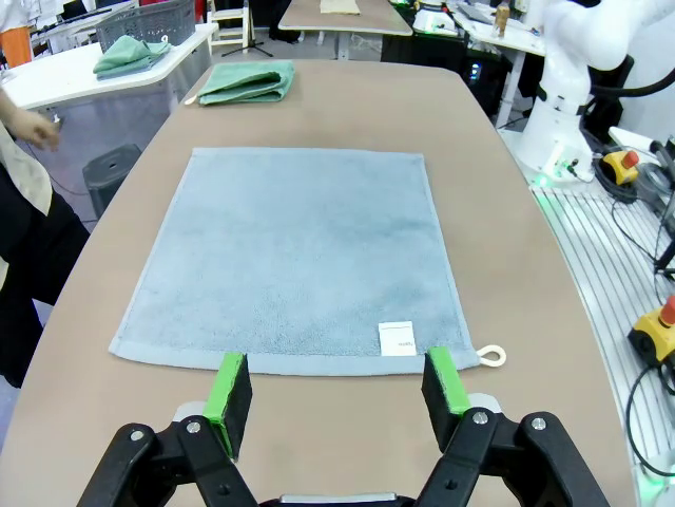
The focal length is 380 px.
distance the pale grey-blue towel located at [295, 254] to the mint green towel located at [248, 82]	16.9 inches
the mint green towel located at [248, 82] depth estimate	25.9 inches
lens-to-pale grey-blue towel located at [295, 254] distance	16.1 inches
